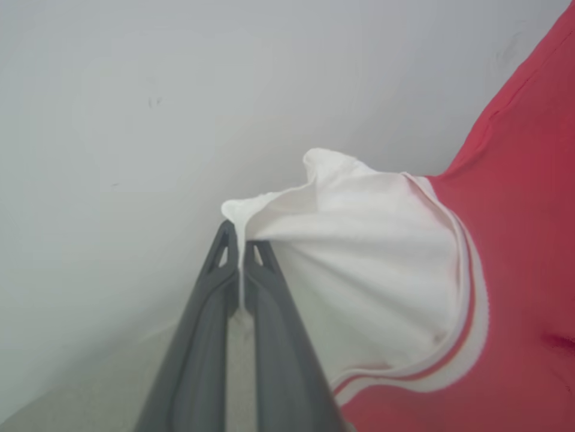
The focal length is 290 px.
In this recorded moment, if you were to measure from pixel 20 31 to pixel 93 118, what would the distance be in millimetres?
116

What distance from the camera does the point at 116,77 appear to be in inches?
13.35

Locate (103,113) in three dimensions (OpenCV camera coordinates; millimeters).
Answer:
(-234, -131, 343)

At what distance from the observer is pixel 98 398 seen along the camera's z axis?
0.335 meters

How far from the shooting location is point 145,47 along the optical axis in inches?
13.11

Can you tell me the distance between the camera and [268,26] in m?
0.359

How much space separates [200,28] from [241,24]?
0.167ft

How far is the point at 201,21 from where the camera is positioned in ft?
1.102

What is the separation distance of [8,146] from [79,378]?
327 millimetres

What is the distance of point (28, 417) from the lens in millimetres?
327

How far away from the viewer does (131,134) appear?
1.166 feet

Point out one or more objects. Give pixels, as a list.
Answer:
- white sleeve [367,257]

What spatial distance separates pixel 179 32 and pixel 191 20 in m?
0.020

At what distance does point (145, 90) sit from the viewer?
1.141ft

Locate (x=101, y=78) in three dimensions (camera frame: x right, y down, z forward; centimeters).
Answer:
(-23.4, -17.4, 33.6)
